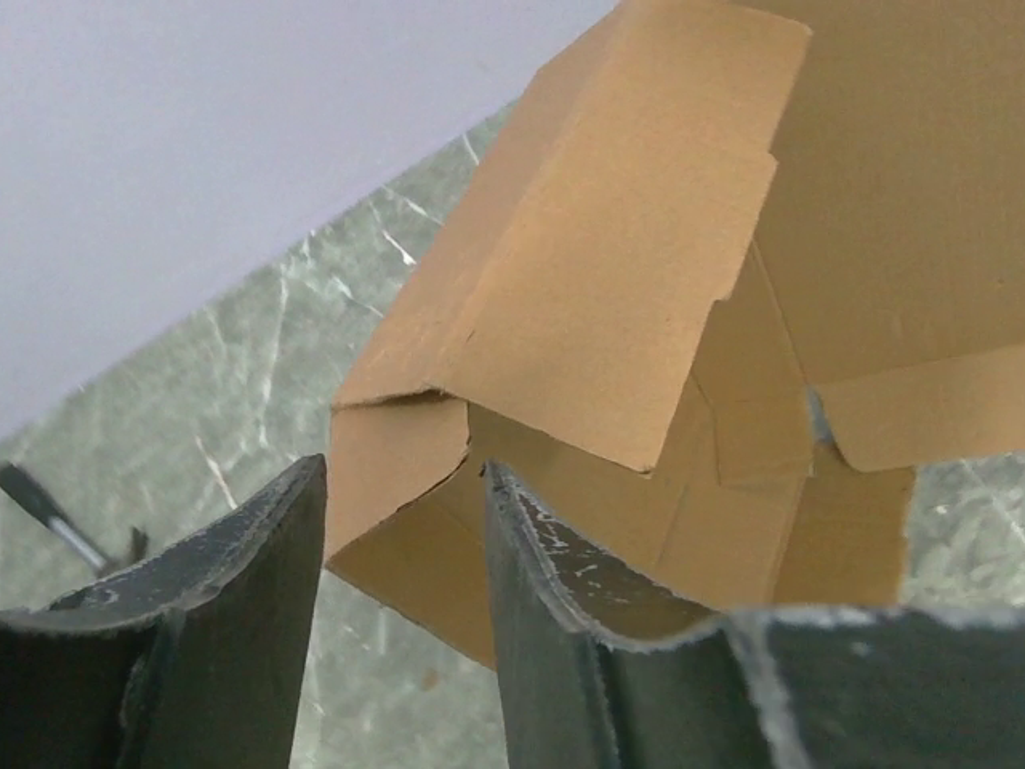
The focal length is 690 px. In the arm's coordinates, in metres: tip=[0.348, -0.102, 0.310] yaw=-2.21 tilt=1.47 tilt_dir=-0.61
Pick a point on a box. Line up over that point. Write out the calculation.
Box: at (652, 281)
Spot straight below the gripper: (541, 701)
Offset right in the image ≈ 0.063 m
Offset up in the image ≈ 0.068 m
Image right, in the arm's axes = (cos(yaw), sin(yaw)) = (cos(-2.21), sin(-2.21)) = (-0.597, -0.803)
Image up, in the arm's axes = (-sin(yaw), cos(yaw)) = (0.803, -0.597)
Move = offset right · image right + offset up · image up = 0.063 · (-0.597, -0.803) + 0.068 · (0.803, -0.597) = (0.017, -0.091) m
Target = tip + move = (0.348, -0.102) + (0.017, -0.091) = (0.365, -0.193) m
Distance to move = √(0.017² + (-0.091)²) = 0.093 m
Lined up before moving (within 0.02 m)? 0.093 ≥ 0.02, so no
